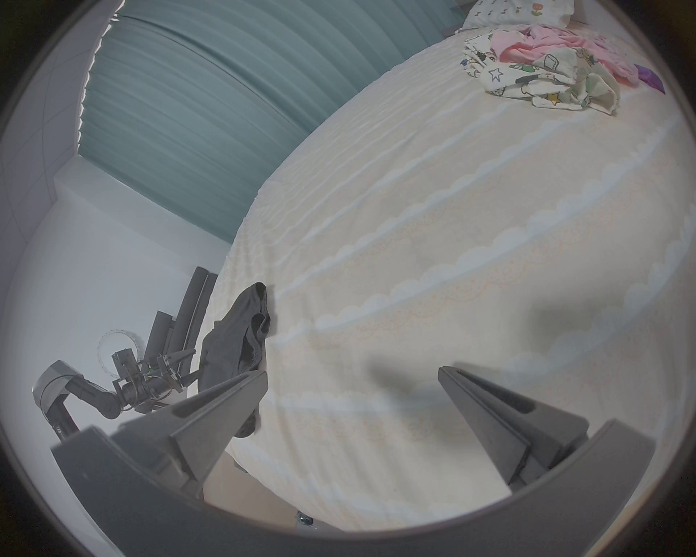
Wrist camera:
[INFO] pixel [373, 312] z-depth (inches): 6
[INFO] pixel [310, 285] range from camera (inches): 9
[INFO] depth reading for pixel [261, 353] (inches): 9
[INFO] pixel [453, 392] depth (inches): 3
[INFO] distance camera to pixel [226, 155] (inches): 51
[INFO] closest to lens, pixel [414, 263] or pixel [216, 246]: pixel [414, 263]
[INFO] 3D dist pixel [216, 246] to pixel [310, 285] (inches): 96
